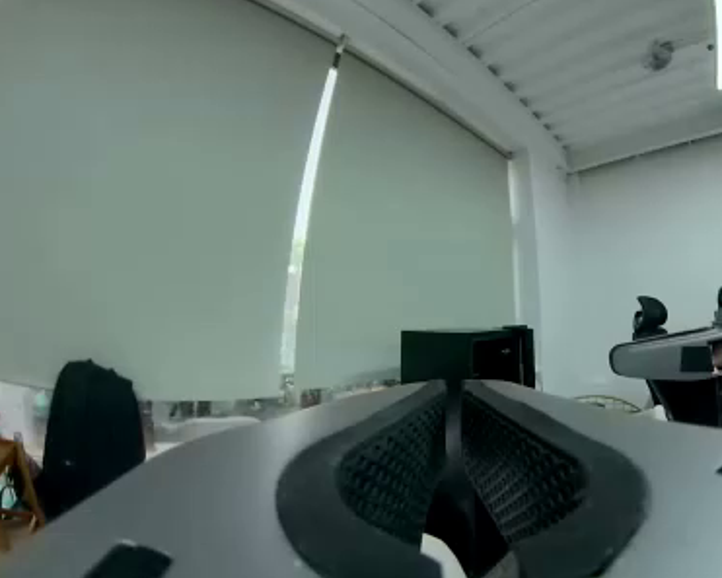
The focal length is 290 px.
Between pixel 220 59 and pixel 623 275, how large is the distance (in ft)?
11.558

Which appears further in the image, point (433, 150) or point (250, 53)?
point (433, 150)

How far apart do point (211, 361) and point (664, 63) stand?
9.275 ft

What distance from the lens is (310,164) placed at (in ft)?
4.348

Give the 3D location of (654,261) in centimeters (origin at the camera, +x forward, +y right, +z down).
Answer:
(186.4, 273.5, -15.1)

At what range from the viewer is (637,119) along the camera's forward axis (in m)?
1.658

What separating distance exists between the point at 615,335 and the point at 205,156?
3.401m

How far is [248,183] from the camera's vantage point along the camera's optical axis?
3.893ft

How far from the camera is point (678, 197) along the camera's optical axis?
64.39 inches

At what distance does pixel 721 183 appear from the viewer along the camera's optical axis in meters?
1.255

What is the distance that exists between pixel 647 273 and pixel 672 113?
165.5 centimetres

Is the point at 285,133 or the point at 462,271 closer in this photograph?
the point at 285,133

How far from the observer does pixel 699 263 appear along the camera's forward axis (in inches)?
59.08

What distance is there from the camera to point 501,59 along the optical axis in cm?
156.7

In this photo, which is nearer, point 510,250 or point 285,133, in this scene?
point 285,133

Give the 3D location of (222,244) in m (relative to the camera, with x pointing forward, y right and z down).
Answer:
(1.143, -0.537, -0.158)

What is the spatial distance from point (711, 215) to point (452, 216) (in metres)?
2.581

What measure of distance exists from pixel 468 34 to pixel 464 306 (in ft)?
6.208

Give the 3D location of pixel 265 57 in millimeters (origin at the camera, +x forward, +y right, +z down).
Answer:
(1182, -531, -1064)

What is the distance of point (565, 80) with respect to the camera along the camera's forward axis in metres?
1.563

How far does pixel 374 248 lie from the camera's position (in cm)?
148.2
